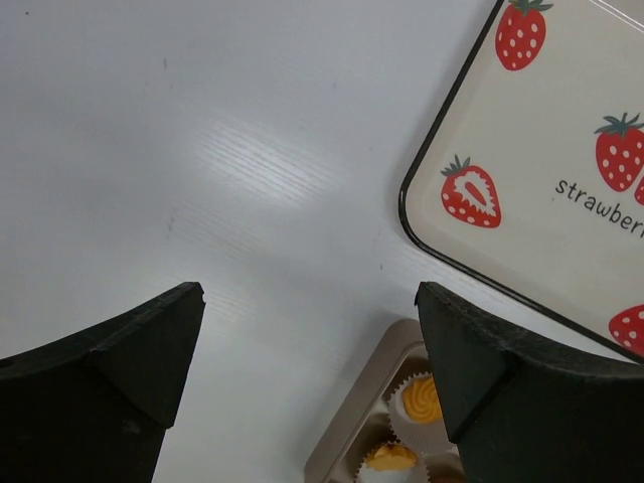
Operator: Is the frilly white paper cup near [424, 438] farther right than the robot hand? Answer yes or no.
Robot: Yes
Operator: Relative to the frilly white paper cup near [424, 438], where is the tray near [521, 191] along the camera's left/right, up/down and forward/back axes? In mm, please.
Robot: Right 82 millimeters, up 210 millimeters, back 2 millimeters
